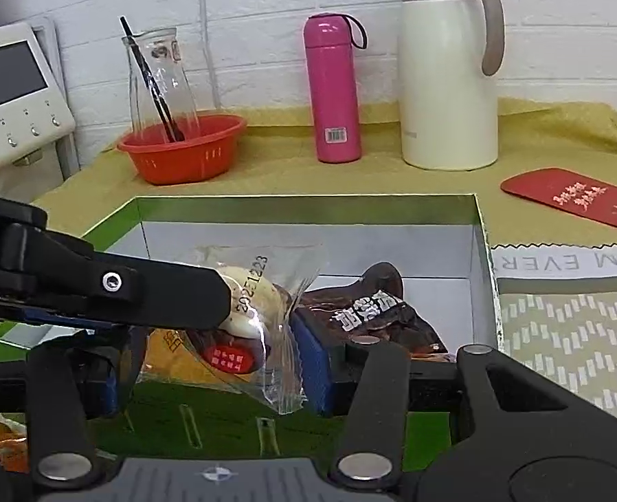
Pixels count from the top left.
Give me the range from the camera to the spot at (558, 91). 25.6 in
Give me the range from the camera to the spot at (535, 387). 3.1 in
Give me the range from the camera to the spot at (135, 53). 24.1 in
